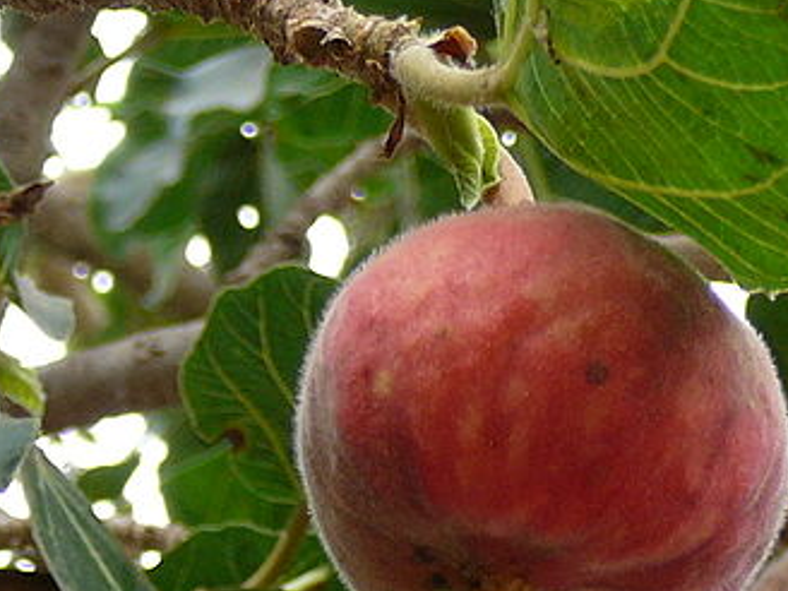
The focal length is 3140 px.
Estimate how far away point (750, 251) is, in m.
0.271
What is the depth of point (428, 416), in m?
0.266
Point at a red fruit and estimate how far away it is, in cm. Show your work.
Pixel: (541, 443)
Endpoints: (320, 327), (757, 563)
Span in the image = √((757 - 320)² + (563 - 327)²) = 497 px
Actual span ≈ 4.3 cm
Depth = focal length × actual span / span in the image = 3140 × 4.3 / 497 = 27.2 cm
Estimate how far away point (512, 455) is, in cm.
26.5
